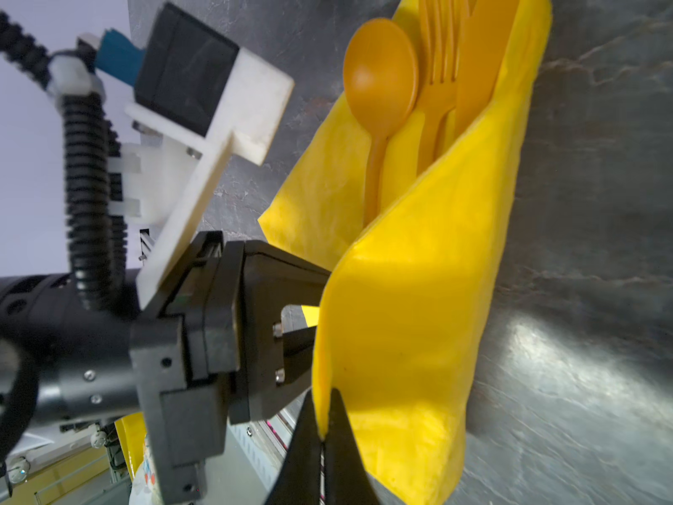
Pixel (371, 106) is at a depth of fourteen centimetres.
Pixel (536, 193) lies at a distance from pixel (508, 277) of about three centimetres.
Pixel (508, 277) appears at a camera distance of twelve centimetres.
